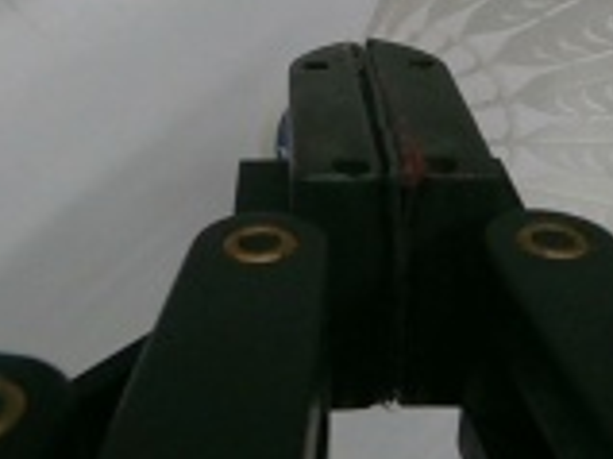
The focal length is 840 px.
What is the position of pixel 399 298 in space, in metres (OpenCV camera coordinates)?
(0.010, 0.007, 0.091)

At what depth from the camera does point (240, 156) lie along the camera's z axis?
0.203 meters

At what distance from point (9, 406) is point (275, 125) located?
0.149 m

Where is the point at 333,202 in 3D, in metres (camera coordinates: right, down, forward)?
(0.003, -0.003, 0.091)

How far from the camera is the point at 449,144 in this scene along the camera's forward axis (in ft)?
0.319

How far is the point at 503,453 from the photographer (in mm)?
82

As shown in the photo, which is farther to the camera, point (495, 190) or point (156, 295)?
point (156, 295)

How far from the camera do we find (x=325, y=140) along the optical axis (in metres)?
0.099

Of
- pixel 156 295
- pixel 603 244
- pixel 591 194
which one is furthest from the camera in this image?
pixel 156 295

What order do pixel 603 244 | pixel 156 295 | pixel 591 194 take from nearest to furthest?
pixel 603 244, pixel 591 194, pixel 156 295

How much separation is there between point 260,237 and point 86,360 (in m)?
0.120

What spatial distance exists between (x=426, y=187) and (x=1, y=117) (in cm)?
14.3

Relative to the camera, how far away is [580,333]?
0.068m

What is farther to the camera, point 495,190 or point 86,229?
point 86,229

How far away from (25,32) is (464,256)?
0.156 metres

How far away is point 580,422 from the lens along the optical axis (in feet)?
0.205

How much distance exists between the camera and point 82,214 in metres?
0.198

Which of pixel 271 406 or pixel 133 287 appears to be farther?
pixel 133 287

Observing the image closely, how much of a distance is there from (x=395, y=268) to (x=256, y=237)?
0.017 m

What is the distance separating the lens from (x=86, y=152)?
201 millimetres

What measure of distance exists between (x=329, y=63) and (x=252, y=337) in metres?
0.071

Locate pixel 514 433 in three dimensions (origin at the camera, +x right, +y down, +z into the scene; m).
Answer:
(0.020, 0.019, 0.081)

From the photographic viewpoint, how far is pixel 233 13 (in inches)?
8.28
